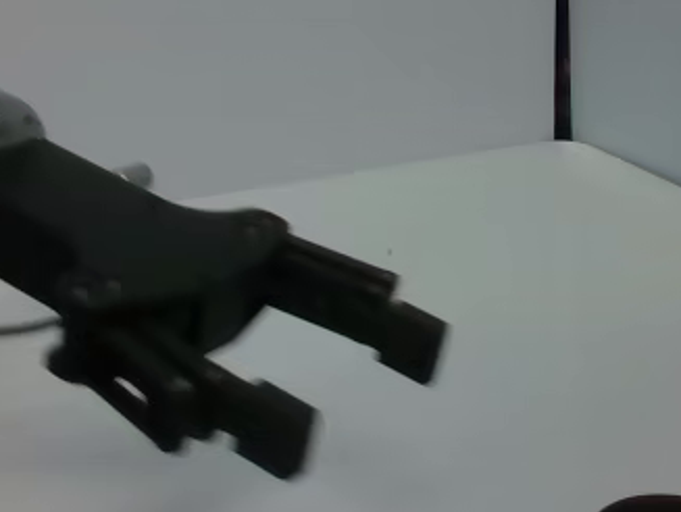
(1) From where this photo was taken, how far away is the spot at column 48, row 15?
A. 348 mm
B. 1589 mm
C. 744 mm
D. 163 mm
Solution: C
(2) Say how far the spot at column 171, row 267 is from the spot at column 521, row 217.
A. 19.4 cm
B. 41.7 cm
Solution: B
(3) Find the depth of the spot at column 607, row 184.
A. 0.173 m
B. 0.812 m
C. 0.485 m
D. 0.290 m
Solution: B
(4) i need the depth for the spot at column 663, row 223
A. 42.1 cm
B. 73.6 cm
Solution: B
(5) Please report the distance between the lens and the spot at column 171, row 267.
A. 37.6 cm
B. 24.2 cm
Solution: A
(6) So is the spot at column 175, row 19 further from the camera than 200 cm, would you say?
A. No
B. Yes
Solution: A
